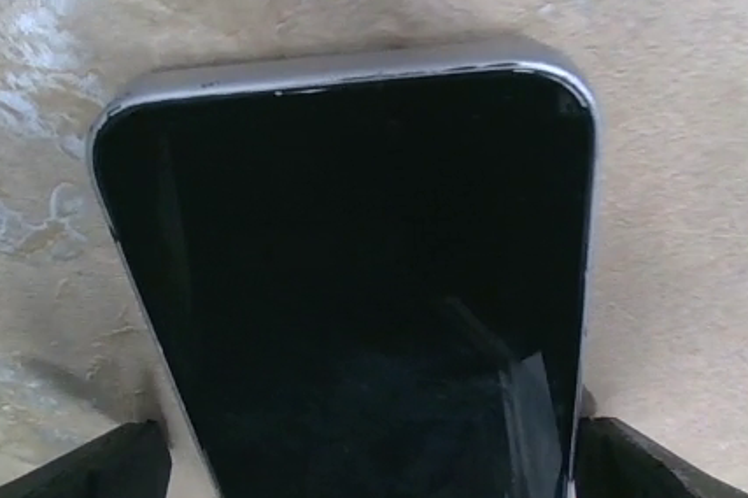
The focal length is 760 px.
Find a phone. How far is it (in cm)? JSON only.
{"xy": [345, 195], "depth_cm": 10.8}
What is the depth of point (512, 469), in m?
0.149
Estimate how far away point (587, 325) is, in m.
0.136
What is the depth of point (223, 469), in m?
0.145
